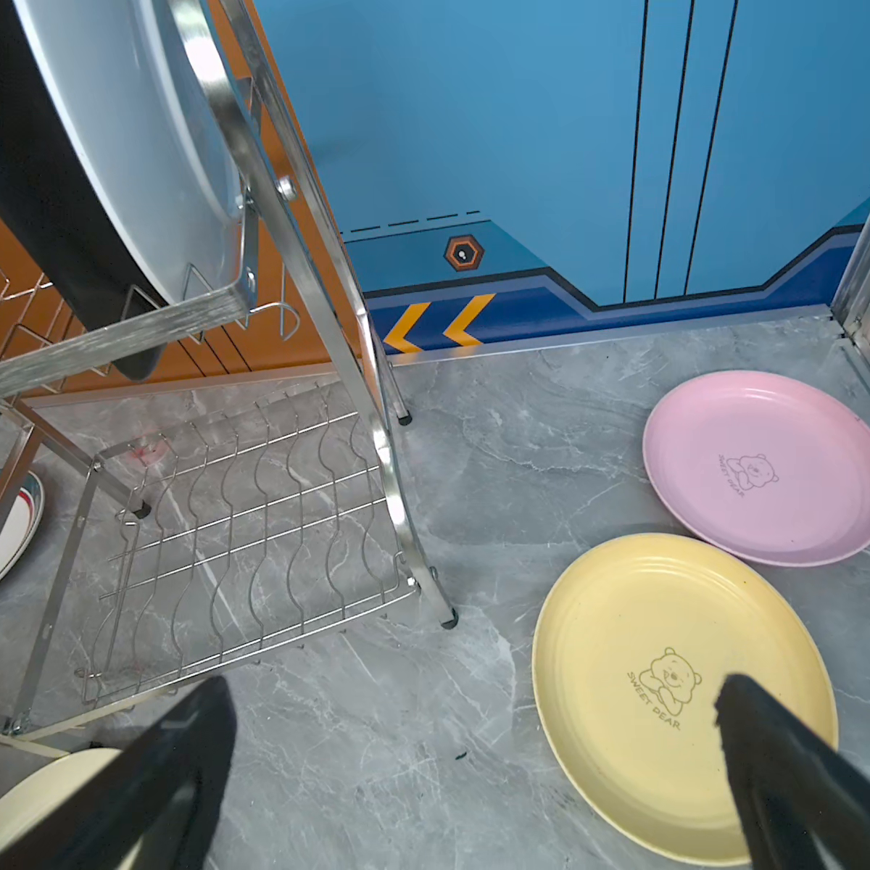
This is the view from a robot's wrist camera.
Measured left/right from the fingertips, the round plate at (663,618) sits 6.0 inches to the right.
Measured along the approach axis, the fingertips are short of the round plate at (663,618) by 8.6 inches.
